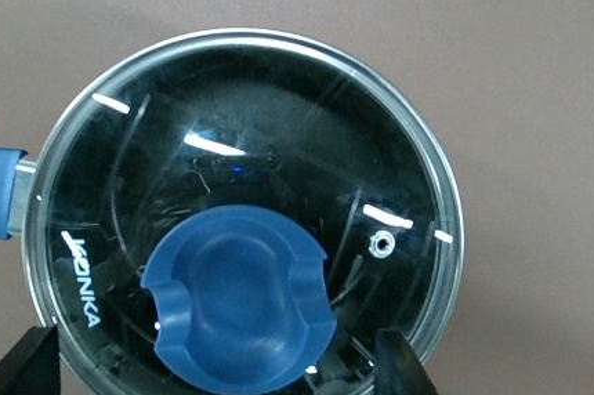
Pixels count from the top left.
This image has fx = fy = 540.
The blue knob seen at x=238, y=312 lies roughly 11 mm from the fingertips.
